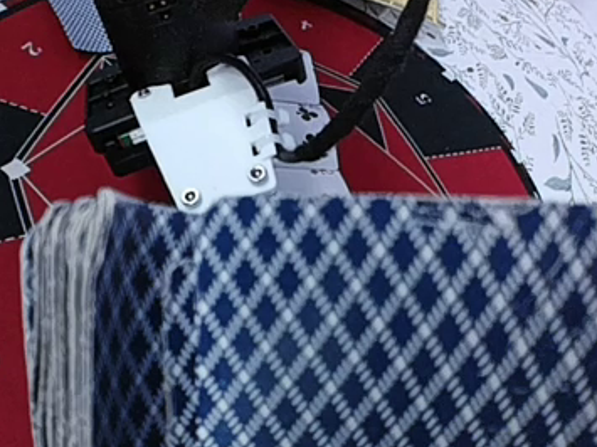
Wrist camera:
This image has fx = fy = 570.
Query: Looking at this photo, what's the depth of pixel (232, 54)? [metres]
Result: 0.249 metres.
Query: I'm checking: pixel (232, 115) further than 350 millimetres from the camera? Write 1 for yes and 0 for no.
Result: 0
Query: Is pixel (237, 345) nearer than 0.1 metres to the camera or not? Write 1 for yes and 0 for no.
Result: 1
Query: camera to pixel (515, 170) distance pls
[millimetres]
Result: 446 millimetres.
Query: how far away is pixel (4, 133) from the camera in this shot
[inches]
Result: 12.2 inches.
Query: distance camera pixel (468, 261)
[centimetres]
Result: 4.5 centimetres.
